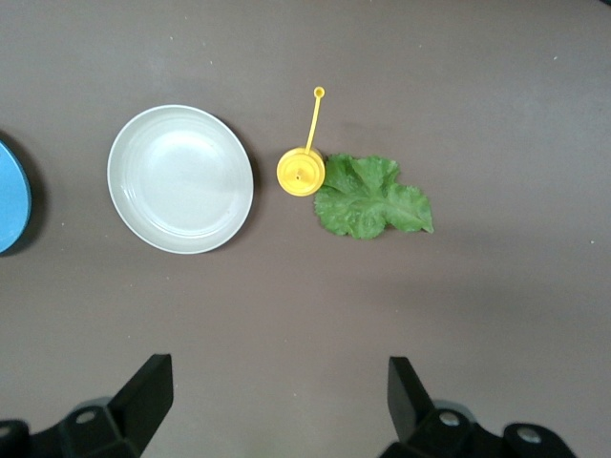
Input: In the actual world, the lettuce leaf near (372, 196) is how far from the surface at (434, 54)?
Output: Approximately 192 millimeters
Input: I want to know how far the surface at (313, 293) is from the camera.
Output: Approximately 544 millimeters
Input: Please tell me the depth of the lettuce leaf near (372, 196) as seen from the camera.
Output: Approximately 496 millimeters
Input: From this vantage point, how far off is the surface at (570, 328)?
Output: Approximately 534 millimeters
Input: Tell me the distance from the viewpoint to the surface at (333, 249).
Output: Approximately 527 millimeters
Input: depth of the surface at (317, 240)
Output: Approximately 525 millimeters
Input: what depth is the surface at (379, 261) at
Output: Approximately 527 millimeters
Input: How far off is the surface at (379, 261) from the surface at (333, 249)?
Output: Approximately 68 millimeters
